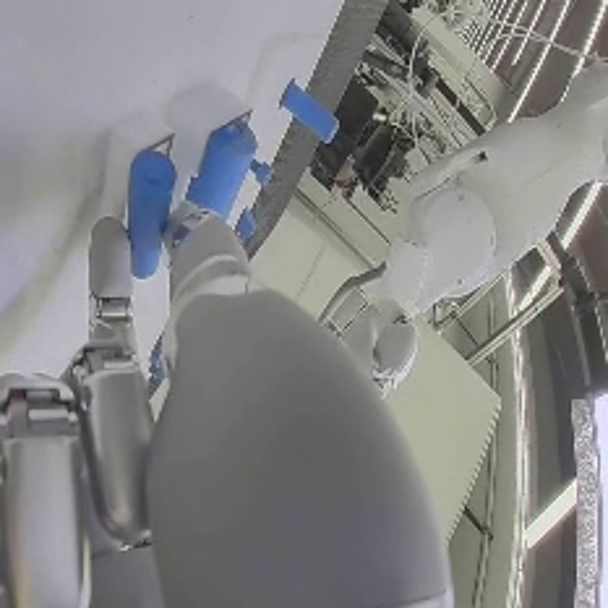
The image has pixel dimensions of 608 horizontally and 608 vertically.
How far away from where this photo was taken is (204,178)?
137mm

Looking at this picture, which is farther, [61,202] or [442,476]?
[442,476]

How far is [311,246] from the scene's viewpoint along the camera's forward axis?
4.285 ft

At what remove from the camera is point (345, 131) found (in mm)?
1717

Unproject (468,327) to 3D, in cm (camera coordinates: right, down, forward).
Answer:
(141.4, 13.7, 294.0)

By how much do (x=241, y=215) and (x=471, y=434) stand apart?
141.5 centimetres

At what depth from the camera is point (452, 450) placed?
4.572ft

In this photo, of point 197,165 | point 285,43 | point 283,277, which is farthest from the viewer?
point 283,277

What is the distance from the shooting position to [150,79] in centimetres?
10.0

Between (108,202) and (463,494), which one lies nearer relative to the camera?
(108,202)

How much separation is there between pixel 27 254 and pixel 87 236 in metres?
0.029

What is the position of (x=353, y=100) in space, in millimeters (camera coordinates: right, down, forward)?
(281, -782, 1657)

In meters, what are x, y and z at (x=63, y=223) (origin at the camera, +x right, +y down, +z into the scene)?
(-0.076, -0.023, 0.094)

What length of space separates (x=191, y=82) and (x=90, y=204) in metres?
0.058

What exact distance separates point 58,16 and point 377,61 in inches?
33.57

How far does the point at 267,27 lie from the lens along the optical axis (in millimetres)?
164

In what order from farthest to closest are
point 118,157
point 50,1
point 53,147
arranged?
point 118,157
point 53,147
point 50,1

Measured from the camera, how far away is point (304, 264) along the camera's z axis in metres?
1.301

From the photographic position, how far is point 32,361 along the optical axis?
0.114 meters

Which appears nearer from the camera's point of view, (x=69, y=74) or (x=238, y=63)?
(x=69, y=74)

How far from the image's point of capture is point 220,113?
0.440 feet

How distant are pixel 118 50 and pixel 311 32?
200mm

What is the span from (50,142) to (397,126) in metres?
1.853
